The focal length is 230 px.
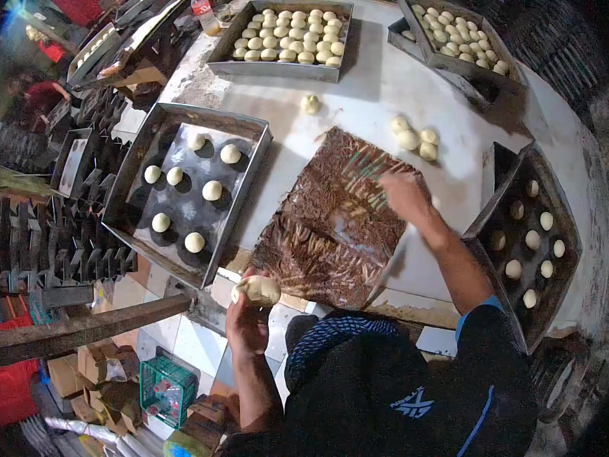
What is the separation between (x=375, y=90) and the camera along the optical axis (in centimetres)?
57.2

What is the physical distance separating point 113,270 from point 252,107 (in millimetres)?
1602

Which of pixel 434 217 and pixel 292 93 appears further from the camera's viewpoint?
pixel 292 93

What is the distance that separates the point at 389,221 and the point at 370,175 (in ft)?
0.393

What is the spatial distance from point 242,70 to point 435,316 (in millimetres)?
874

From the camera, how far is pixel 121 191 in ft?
1.737

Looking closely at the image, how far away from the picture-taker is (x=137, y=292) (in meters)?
1.503

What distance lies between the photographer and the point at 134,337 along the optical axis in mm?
1484

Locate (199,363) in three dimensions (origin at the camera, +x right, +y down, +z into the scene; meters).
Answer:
(-0.813, 1.079, 1.485)

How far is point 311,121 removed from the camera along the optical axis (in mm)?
557

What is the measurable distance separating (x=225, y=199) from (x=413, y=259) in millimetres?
477

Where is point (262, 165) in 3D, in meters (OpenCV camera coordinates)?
(-0.099, -0.152, 0.540)

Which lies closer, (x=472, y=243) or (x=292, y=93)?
(x=472, y=243)

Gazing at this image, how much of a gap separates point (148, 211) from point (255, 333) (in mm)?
469

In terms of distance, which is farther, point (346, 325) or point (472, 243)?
point (346, 325)

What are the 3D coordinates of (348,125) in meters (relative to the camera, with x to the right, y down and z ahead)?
(0.115, -0.263, 0.553)

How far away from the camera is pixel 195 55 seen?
618 millimetres

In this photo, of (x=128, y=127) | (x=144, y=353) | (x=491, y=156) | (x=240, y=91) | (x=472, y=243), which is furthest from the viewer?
(x=128, y=127)

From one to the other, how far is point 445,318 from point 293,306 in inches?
44.81

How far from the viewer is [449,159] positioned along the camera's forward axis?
0.538 m

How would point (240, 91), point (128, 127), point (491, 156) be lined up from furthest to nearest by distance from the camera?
point (128, 127)
point (240, 91)
point (491, 156)

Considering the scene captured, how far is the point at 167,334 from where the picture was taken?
1465 millimetres

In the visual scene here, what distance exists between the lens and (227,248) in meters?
0.534
